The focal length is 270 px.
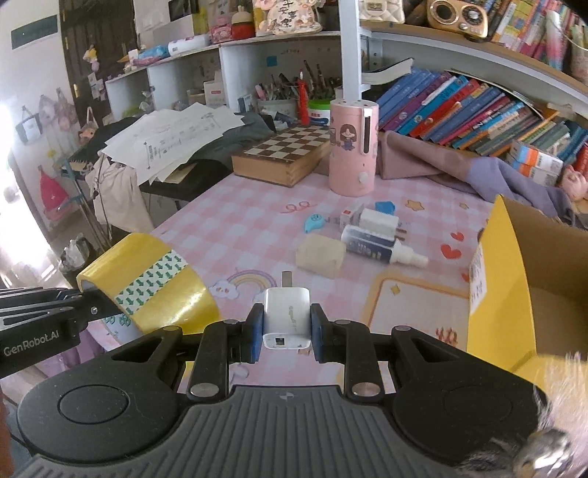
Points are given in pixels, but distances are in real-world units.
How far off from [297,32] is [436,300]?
2.075 feet

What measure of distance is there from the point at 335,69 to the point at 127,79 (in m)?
1.074

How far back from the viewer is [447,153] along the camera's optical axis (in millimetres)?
484

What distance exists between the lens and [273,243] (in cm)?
40.1

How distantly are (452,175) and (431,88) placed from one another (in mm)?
242

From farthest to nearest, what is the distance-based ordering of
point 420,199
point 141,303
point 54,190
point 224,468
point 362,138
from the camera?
point 54,190
point 420,199
point 362,138
point 141,303
point 224,468

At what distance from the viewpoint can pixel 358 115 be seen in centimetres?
39.0

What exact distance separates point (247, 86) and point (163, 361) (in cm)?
98.1

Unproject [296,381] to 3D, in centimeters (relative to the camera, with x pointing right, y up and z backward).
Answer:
(1.2, -13.1, -23.9)

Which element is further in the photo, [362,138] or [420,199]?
[420,199]

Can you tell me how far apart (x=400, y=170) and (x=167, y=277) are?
1.736 ft

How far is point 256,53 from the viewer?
2.699ft

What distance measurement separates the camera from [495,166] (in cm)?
44.5

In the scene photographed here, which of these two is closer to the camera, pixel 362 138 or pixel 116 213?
pixel 362 138

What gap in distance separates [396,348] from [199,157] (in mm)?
623

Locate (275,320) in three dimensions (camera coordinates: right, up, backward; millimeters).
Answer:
(-4, -33, -119)

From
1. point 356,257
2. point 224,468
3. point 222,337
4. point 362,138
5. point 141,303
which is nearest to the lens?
point 224,468

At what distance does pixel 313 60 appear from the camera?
79.3 cm

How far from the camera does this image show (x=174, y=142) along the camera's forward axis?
663 mm

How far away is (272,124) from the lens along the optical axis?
749mm

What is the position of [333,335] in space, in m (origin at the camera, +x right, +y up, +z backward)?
(0.018, -0.033, -0.094)

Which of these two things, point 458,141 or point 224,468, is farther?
point 458,141

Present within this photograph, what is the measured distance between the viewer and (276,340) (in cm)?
11.7
